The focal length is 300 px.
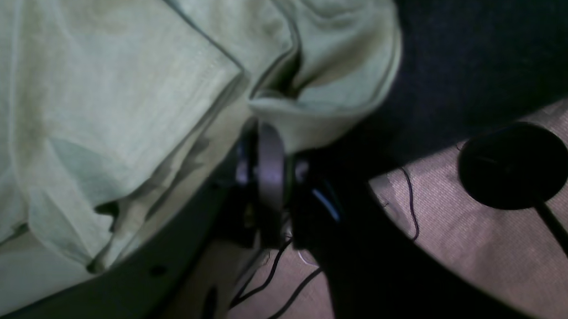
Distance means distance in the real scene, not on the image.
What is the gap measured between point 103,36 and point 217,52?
0.059 metres

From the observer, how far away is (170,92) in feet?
0.424

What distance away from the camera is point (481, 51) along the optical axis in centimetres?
9.4

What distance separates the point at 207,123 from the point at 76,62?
0.247 ft

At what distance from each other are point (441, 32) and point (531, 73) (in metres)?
0.029

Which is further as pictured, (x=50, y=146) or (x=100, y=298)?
(x=50, y=146)

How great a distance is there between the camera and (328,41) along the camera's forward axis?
98 millimetres

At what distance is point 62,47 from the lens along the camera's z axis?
0.468ft

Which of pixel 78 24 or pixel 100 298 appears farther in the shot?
pixel 78 24

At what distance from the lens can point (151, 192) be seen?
0.149 metres

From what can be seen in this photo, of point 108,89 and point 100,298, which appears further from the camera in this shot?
point 108,89

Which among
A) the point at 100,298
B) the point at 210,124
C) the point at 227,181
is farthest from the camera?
the point at 210,124

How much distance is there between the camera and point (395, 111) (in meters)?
0.102

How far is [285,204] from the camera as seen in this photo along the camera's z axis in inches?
3.67

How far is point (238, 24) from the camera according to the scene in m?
0.112

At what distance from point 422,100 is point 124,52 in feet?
0.409

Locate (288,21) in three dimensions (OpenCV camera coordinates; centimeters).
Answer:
(0.2, -4.6, 10.2)

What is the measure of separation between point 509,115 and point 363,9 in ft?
0.188

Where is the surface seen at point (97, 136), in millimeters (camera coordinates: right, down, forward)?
(-94, -12, 152)

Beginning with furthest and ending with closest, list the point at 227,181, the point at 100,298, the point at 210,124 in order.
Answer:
the point at 210,124 > the point at 227,181 > the point at 100,298

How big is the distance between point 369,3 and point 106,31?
0.113m

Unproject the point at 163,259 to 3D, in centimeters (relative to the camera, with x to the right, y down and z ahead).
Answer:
(-2.4, 2.0, 6.0)

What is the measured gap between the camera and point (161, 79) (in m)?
0.130
